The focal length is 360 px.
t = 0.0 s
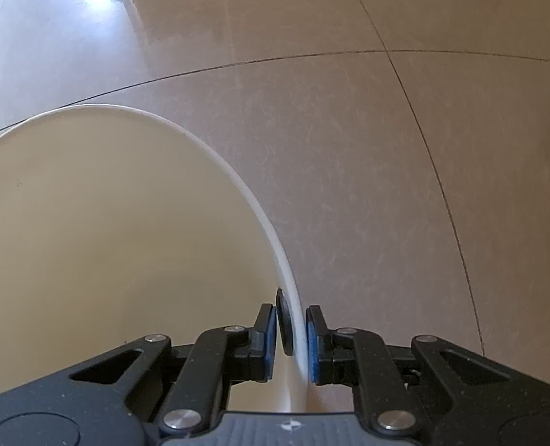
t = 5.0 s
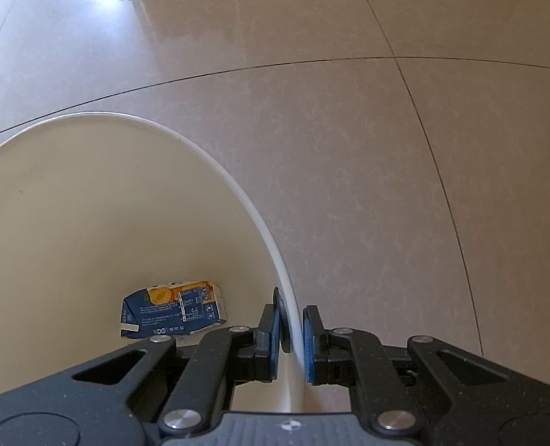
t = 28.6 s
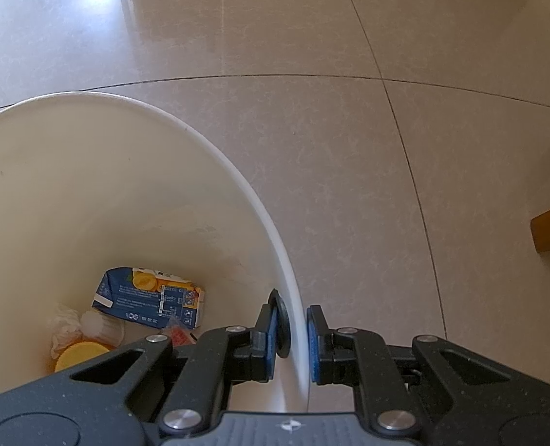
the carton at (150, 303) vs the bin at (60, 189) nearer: The bin.
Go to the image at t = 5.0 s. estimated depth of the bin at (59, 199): 20.1 centimeters.
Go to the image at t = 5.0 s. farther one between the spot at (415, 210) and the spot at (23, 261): The spot at (415, 210).
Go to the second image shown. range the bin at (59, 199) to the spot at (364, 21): 53.3 centimeters.
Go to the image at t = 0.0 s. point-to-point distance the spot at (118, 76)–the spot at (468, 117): 52.9 centimeters.
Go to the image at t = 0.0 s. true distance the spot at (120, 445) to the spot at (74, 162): 17.1 centimeters.
